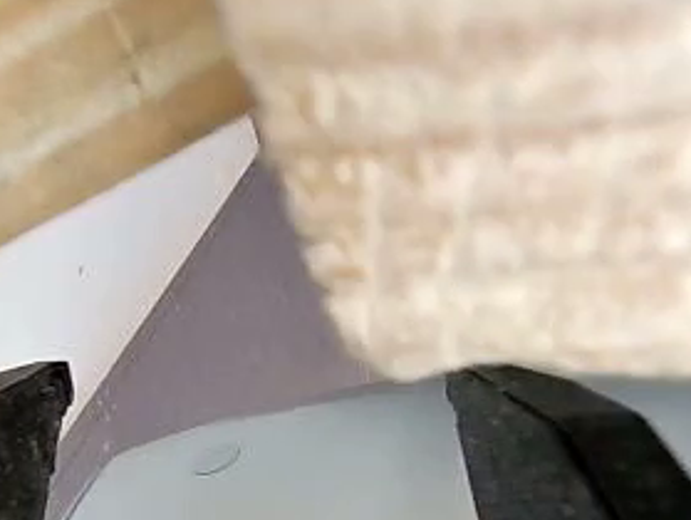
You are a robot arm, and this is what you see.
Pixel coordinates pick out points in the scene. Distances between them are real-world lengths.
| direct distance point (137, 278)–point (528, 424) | 41.7 cm |
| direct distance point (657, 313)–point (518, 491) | 2.5 cm |
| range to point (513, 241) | 6.5 cm |
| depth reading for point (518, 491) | 8.2 cm |
